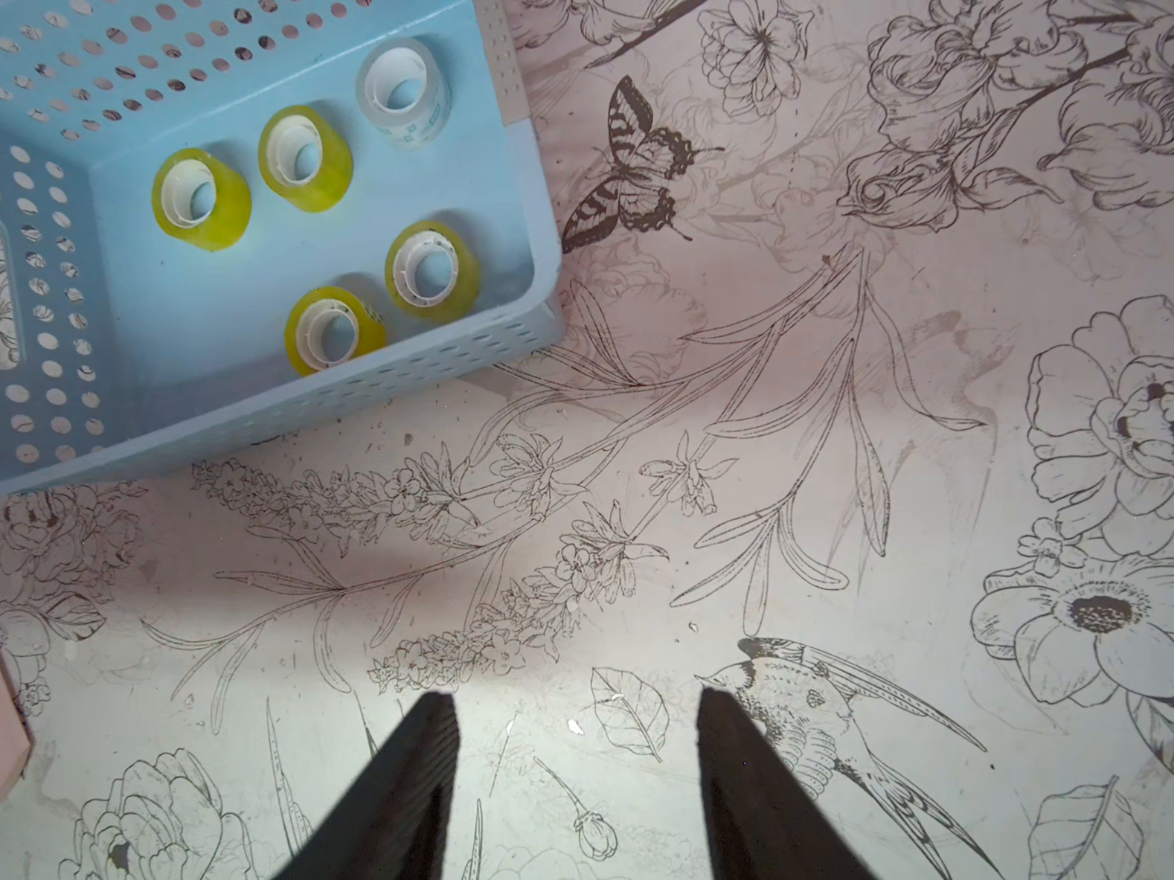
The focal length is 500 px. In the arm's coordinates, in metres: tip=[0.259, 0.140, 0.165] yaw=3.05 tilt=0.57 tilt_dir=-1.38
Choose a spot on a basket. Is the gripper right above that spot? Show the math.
Basket: at (64, 91)
Spot straight below the gripper: (636, 577)
Offset right in the image: about -0.302 m
Offset up in the image: about 0.239 m
Image right, in the arm's axes = (cos(yaw), sin(yaw)) = (cos(3.05), sin(3.05)) = (-0.996, 0.091)
Image up, in the arm's axes = (-sin(yaw), cos(yaw)) = (-0.091, -0.996)
Move = offset right * image right + offset up * image up = -0.302 * (-0.996, 0.091) + 0.239 * (-0.091, -0.996) = (0.279, -0.266) m
Target = tip + move = (0.259, 0.140) + (0.279, -0.266) = (0.538, -0.126) m
Length of the move = sqrt(0.279^2 + (-0.266)^2) = 0.385 m
Lined up (within 0.02 m)? 0.385 >= 0.02, so no
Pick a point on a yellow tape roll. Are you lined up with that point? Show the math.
Yellow tape roll: at (213, 227)
Spot straight below the gripper: (636, 577)
Offset right in the image: about -0.237 m
Offset up in the image: about 0.178 m
Image right, in the arm's axes = (cos(yaw), sin(yaw)) = (cos(3.05), sin(3.05)) = (-0.996, 0.091)
Image up, in the arm's axes = (-sin(yaw), cos(yaw)) = (-0.091, -0.996)
Move = offset right * image right + offset up * image up = -0.237 * (-0.996, 0.091) + 0.178 * (-0.091, -0.996) = (0.220, -0.199) m
Target = tip + move = (0.259, 0.140) + (0.220, -0.199) = (0.479, -0.059) m
Length of the move = sqrt(0.220^2 + (-0.199)^2) = 0.297 m
Lined up (within 0.02 m)? 0.297 >= 0.02, so no
